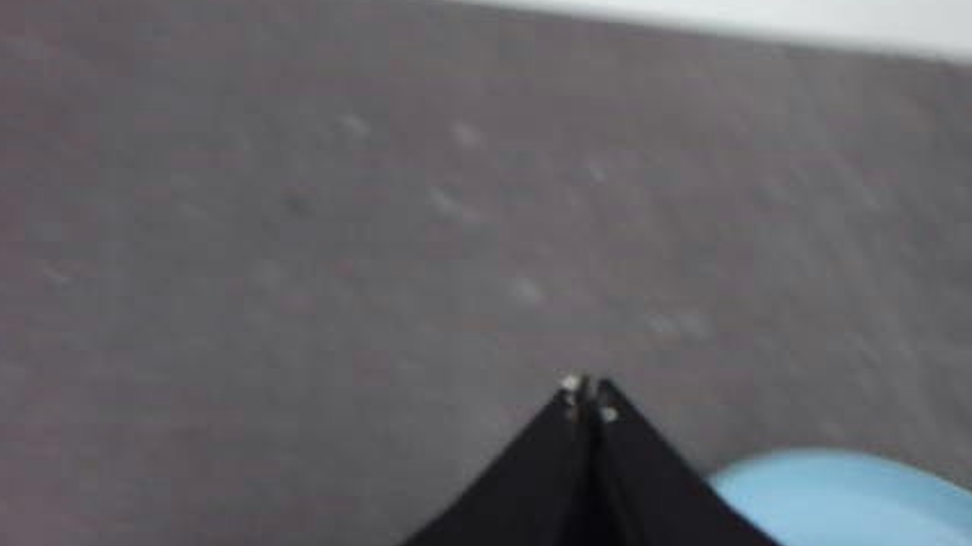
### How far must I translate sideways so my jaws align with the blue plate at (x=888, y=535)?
Right by 12.3 centimeters

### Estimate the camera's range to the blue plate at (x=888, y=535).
42.7 centimeters

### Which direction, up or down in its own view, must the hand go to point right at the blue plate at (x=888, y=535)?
Down

